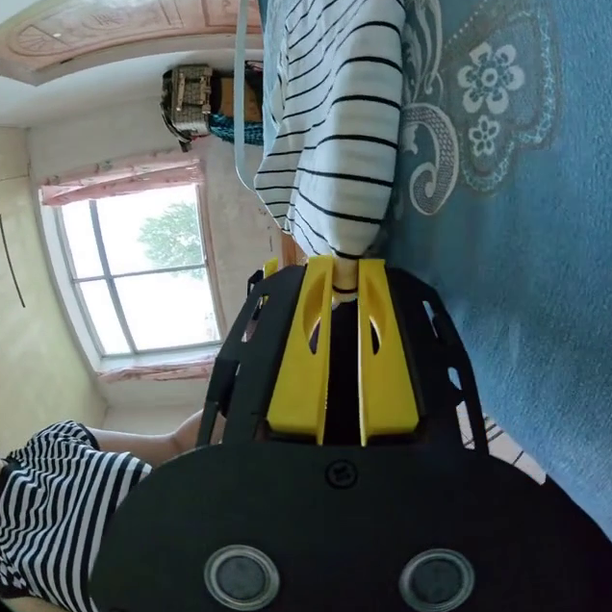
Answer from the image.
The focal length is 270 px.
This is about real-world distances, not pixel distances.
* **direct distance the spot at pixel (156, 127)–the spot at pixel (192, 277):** 2.24 meters
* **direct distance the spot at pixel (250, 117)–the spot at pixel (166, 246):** 2.35 meters
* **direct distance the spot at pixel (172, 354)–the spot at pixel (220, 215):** 2.63 meters
